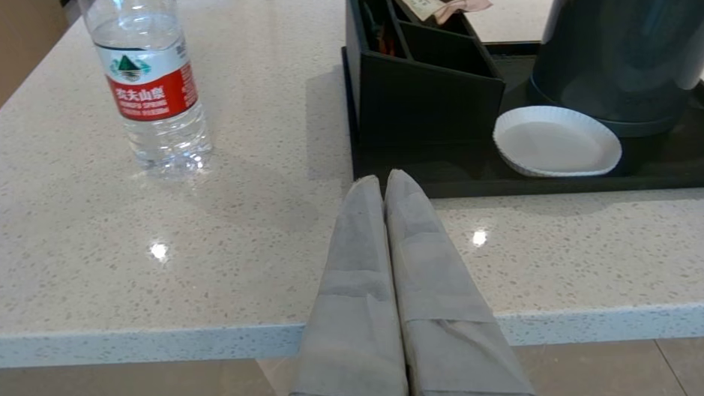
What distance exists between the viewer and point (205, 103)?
500 millimetres

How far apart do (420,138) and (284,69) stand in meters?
0.208

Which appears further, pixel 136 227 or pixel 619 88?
pixel 619 88

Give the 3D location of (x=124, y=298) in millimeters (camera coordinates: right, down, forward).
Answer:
(-152, 67, 318)

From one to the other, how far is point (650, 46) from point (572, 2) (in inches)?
2.84

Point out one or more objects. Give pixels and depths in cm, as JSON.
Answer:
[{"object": "tray", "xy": [607, 180], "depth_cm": 38.4}]

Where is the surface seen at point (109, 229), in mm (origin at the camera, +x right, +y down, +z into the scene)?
(-185, 24, 365)

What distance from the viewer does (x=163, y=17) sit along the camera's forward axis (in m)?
0.330

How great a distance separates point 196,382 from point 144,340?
0.716 metres

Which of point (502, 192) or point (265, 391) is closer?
point (502, 192)

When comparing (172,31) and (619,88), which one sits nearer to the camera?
(172,31)

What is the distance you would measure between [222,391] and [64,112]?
84.4cm

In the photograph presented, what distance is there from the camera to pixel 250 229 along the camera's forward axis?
0.364m

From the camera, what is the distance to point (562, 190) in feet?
1.279

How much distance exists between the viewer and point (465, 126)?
421 millimetres

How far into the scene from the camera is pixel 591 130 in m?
0.437

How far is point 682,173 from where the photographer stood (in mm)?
410

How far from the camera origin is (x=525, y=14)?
66.2cm
